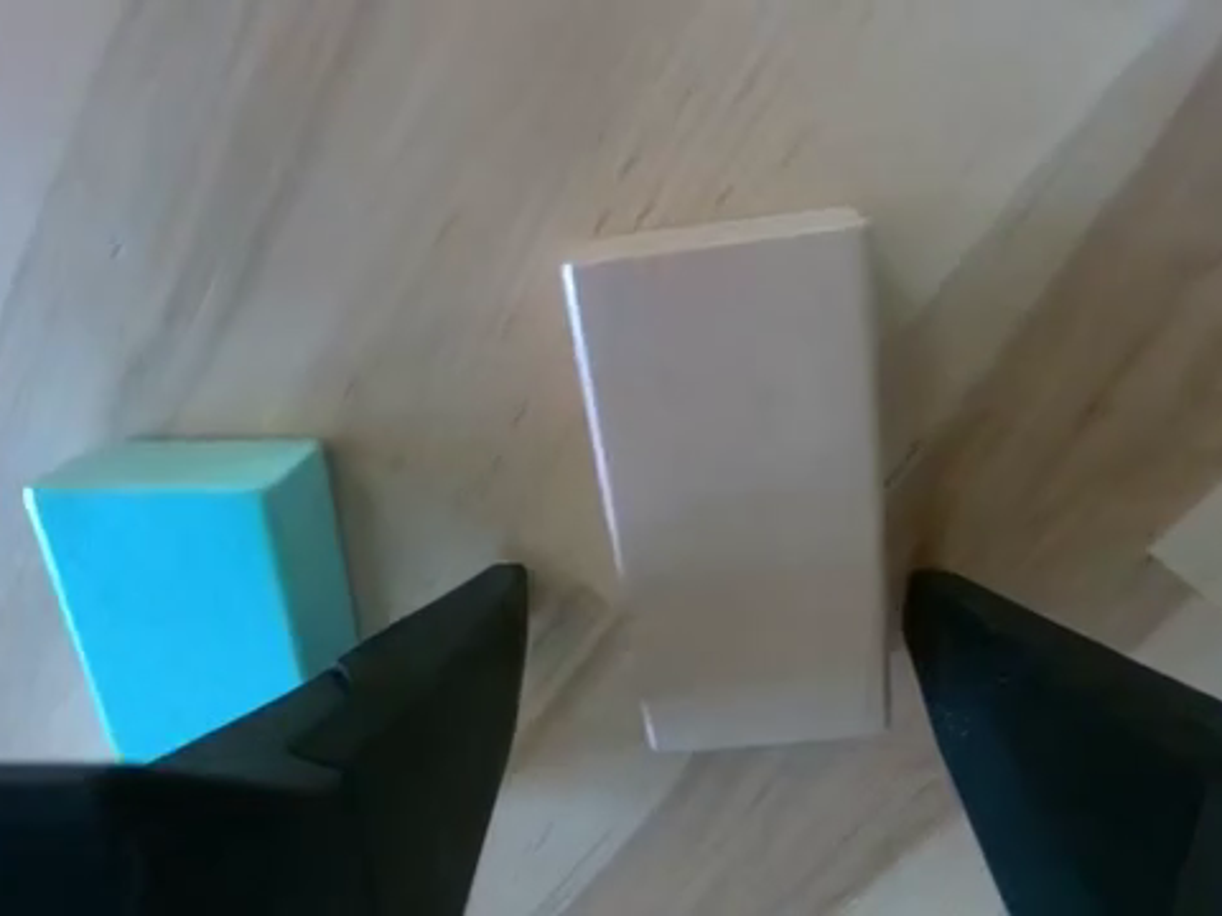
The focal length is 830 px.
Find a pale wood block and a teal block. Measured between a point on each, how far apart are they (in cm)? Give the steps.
Pale wood block: pixel (719, 309), depth ~ 8.5 cm
Teal block: pixel (187, 525), depth ~ 9.4 cm
Offset across the image ~ 6.4 cm
Depth offset = 9.4 - 8.5 = 0.9 cm
Total distance = sqrt(offset across the image**2 + depth offset**2) = sqrt(6.4**2 + 0.9**2) = 6.5 cm
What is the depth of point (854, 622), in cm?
9.8
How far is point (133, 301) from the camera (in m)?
0.10
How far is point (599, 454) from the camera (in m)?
0.09
